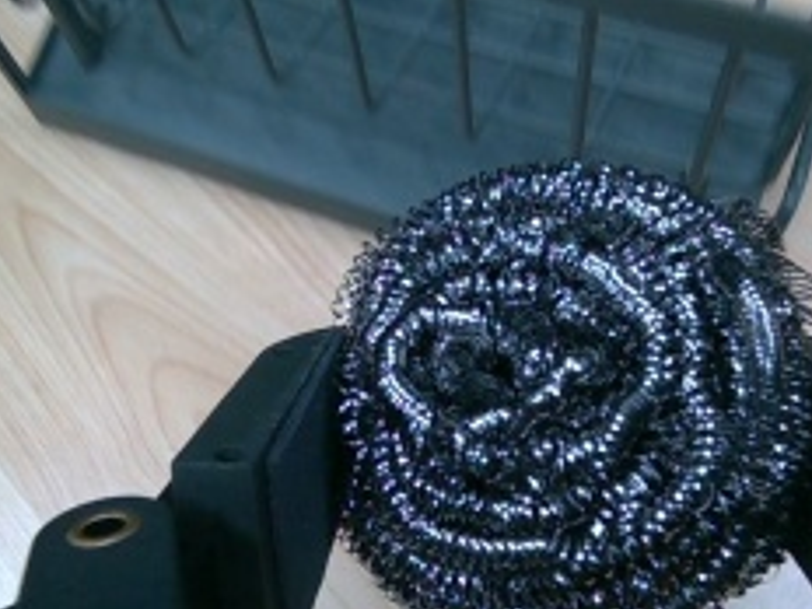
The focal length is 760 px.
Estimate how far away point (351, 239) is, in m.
0.227
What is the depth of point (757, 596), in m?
0.180
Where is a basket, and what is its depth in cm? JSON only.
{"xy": [348, 71], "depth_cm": 22.7}
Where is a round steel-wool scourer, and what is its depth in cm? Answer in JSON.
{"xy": [579, 313], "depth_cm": 8.6}
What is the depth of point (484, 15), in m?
0.237
